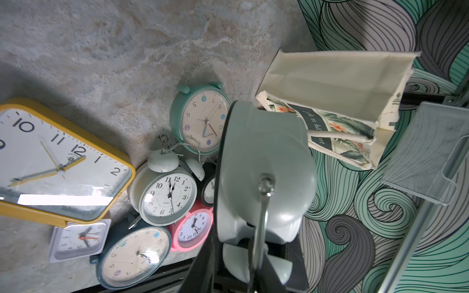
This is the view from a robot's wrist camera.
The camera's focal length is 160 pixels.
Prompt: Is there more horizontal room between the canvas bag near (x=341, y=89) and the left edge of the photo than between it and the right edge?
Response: yes

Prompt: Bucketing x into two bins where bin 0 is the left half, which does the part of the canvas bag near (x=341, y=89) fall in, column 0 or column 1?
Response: column 1

